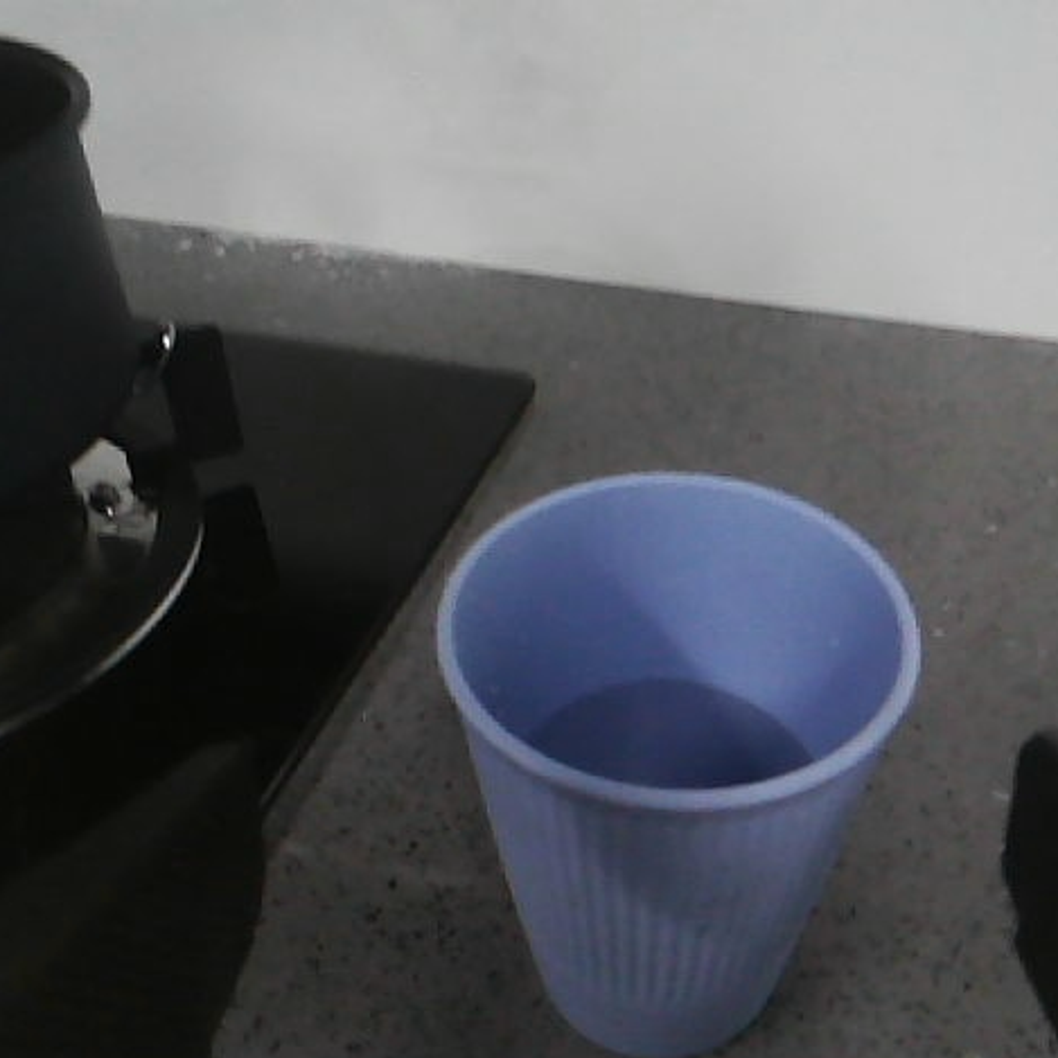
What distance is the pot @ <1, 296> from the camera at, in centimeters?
approx. 25.0 centimeters

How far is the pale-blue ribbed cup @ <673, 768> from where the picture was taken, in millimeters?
approx. 248 millimeters

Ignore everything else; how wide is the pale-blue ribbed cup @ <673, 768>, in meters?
approx. 0.076 meters

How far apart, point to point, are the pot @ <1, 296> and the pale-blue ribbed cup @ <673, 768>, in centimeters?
approx. 18.4 centimeters

